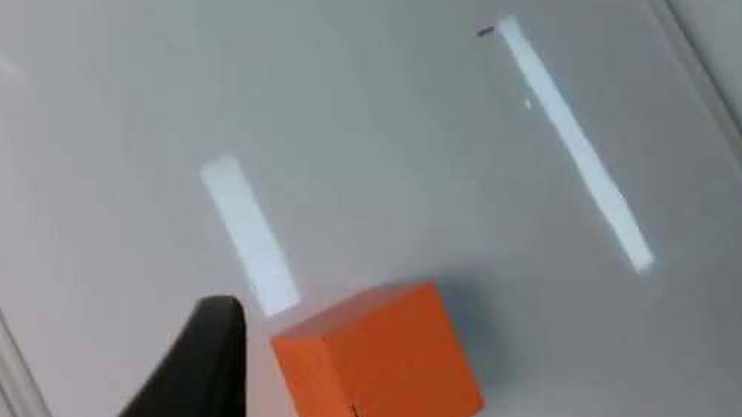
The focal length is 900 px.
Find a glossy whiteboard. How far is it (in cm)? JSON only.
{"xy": [309, 37], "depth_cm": 40.5}
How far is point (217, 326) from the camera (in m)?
0.102
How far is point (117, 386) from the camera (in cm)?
32.9
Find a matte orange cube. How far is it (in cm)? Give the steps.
Pixel: (378, 369)
Edges: (297, 405), (457, 341)
Apparent span = sqrt((457 - 297)^2 + (405 - 341)^2) = 172 px
Physical span: about 6.6 cm
Depth = focal length * physical span / apparent span = 900 * 6.6 / 172 = 34.5 cm
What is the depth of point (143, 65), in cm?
37.1
